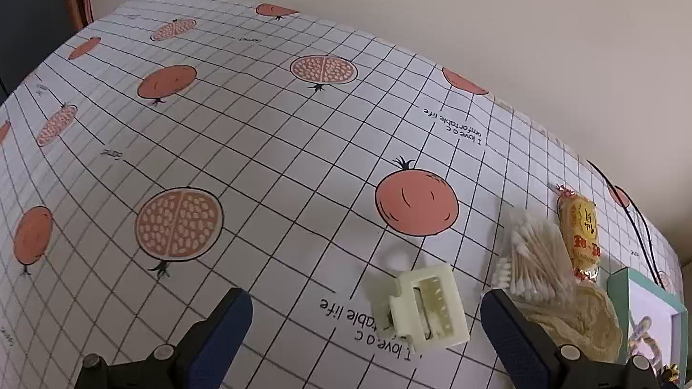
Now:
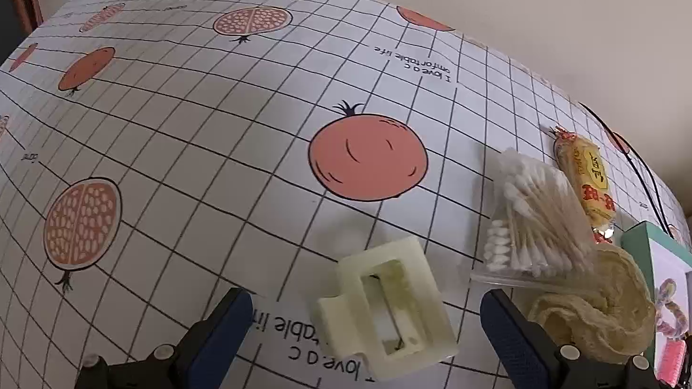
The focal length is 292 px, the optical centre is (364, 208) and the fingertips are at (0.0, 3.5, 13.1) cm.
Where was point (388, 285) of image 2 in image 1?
[425, 295]
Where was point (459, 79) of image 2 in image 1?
[488, 142]
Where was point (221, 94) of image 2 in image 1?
[305, 137]
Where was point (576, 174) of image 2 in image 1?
[571, 226]
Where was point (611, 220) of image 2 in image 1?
[596, 264]
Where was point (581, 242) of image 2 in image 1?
[564, 279]
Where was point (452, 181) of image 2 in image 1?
[475, 226]
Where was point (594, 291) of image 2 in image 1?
[572, 316]
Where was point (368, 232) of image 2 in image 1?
[414, 258]
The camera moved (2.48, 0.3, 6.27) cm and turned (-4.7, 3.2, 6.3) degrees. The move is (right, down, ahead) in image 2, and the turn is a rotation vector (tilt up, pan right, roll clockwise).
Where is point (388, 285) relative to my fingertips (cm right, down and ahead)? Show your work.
In image 1: (425, 295)
Lens distortion: too large to triangulate
Depth: about 11.8 cm
Right of the camera = (x - centre x) * depth / focal length = (388 - 364) * 11.8 / 292 = 1.0 cm
Down from the camera = (y - centre y) * depth / focal length = (285 - 208) * 11.8 / 292 = 3.1 cm
Offset = (right, down, depth) - fingertips = (1.0, 3.1, 11.8) - (0.0, 3.5, 13.1) = (1.0, -0.4, -1.3) cm
Would the fingertips close on that exact spot? yes
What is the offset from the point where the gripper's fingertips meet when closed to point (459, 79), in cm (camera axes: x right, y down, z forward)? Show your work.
In image 1: (488, 142)
Lens distortion: too large to triangulate
Depth: about 22.2 cm
Right of the camera: about 8.1 cm
Down from the camera: about -11.0 cm
Offset = (right, down, depth) - fingertips = (8.1, -11.0, 22.2) - (0.0, 3.5, 13.1) = (8.1, -14.5, 9.1) cm
Would the fingertips close on that exact spot? no
